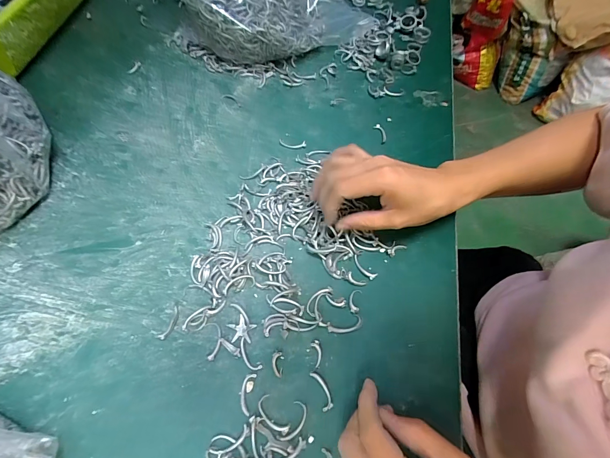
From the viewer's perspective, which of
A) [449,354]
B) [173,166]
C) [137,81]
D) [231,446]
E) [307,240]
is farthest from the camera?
[137,81]

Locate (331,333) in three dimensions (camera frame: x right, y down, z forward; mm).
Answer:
(23, 91, 276)

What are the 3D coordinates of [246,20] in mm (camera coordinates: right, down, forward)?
(-73, -260, 395)

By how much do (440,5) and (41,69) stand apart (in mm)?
602

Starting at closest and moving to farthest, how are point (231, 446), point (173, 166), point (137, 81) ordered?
point (231, 446) < point (173, 166) < point (137, 81)

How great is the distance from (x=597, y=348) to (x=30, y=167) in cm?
48.0

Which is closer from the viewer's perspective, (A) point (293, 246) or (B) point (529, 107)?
(A) point (293, 246)

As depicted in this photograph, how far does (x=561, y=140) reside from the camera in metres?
0.310

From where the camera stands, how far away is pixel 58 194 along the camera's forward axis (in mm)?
334

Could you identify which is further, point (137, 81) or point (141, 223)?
point (137, 81)

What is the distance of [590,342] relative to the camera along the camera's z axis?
0.188 m

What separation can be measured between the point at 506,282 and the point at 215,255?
0.340 m

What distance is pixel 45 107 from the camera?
388 mm

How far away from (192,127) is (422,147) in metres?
0.284

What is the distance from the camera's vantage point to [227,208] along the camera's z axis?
0.334 m

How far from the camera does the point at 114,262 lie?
0.990 feet

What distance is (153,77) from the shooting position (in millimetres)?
434

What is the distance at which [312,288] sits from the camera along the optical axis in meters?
0.295

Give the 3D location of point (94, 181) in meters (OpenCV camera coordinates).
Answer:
(-0.229, -0.051, 0.345)

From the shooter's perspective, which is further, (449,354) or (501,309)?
(501,309)

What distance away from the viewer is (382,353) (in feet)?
0.890

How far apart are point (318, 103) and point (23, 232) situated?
0.356 metres

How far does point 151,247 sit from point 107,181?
10.2cm
